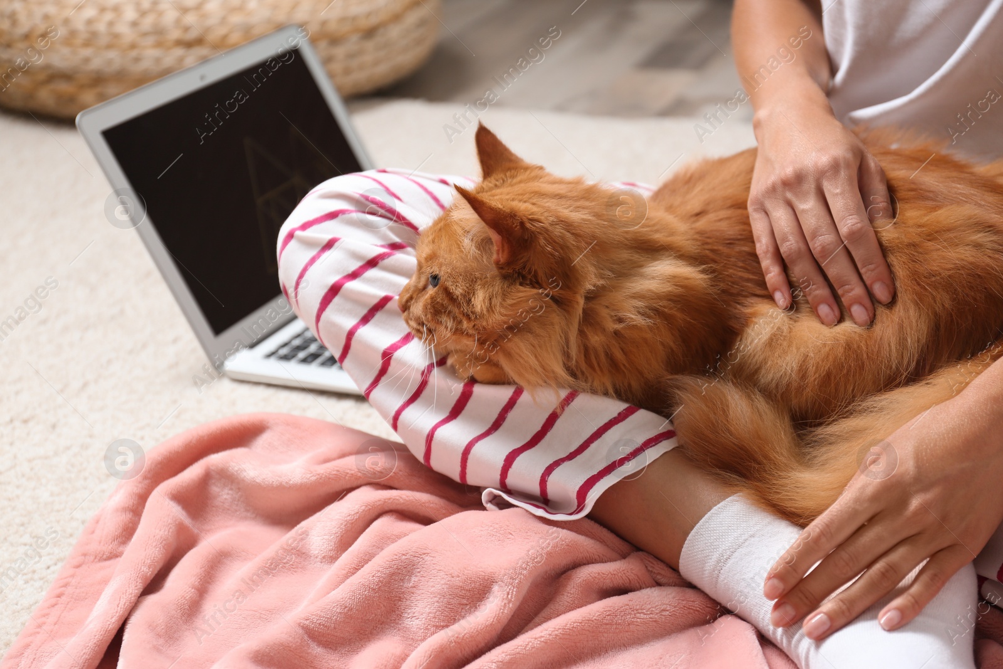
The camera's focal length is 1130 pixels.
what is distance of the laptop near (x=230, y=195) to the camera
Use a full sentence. By my estimate, the laptop near (x=230, y=195) is 87.9 centimetres from the camera.
